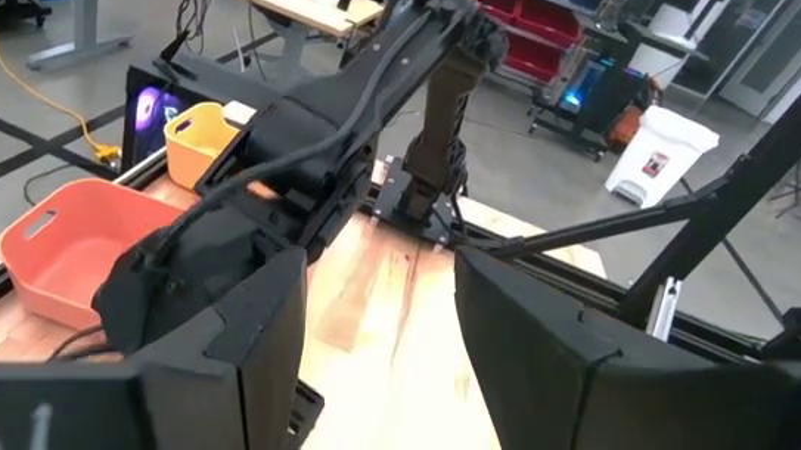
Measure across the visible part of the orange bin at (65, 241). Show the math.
Real size ≈ 14.9 cm
Opposite edges: (26, 308), (119, 186)
Size in pixels = √((119 − 26)² + (308 − 186)²) = 153 px
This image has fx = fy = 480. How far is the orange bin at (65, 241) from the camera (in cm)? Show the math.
Distance = focal length × real size / size in pixels = 480 × 14.9 / 153 = 46.7 cm
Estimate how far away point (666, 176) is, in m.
3.102
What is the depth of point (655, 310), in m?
0.673
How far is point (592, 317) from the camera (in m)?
0.071
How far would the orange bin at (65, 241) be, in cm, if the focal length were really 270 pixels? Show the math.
Distance = focal length × real size / size in pixels = 270 × 14.9 / 153 = 26.3 cm
